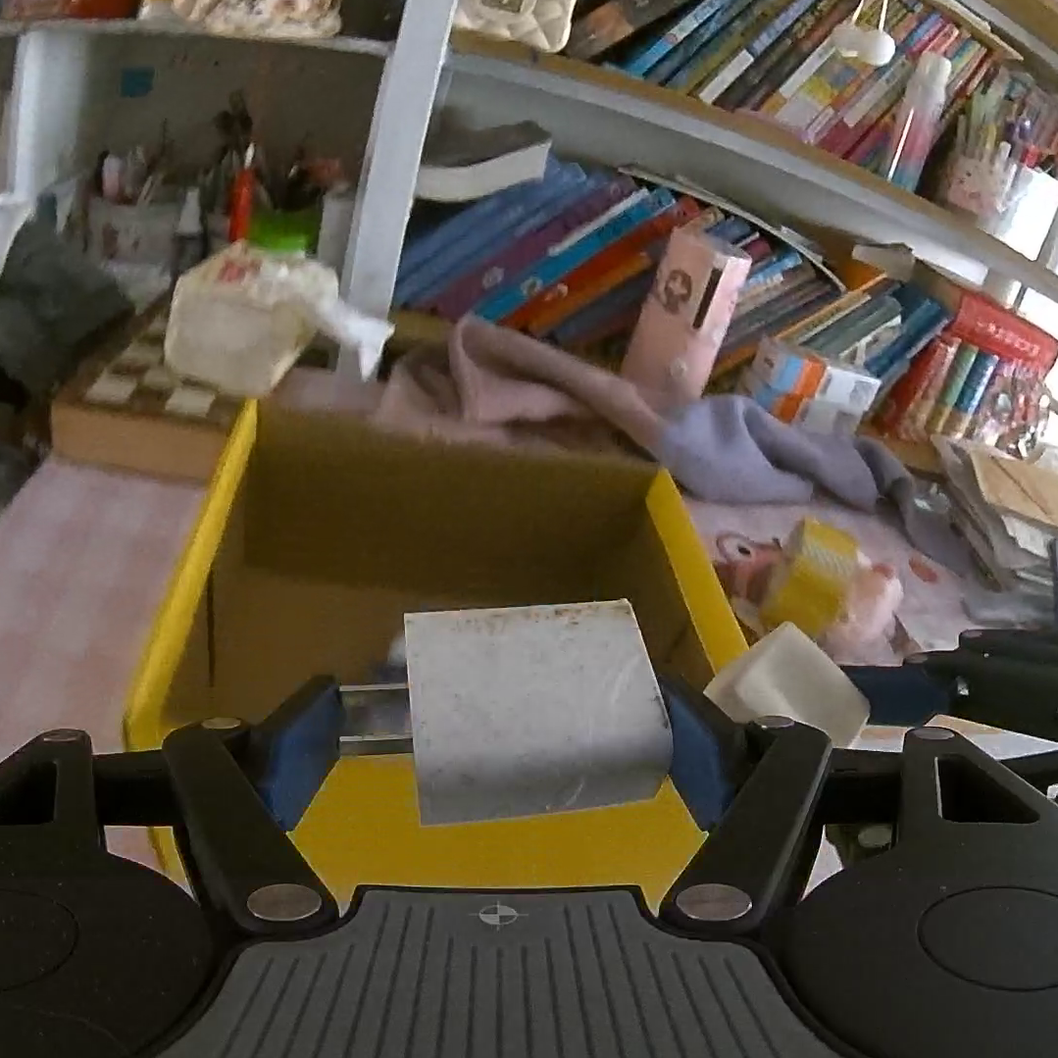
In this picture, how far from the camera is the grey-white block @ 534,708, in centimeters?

12.5

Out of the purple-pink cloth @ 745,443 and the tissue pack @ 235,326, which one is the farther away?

purple-pink cloth

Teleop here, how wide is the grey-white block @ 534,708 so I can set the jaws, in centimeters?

4.5

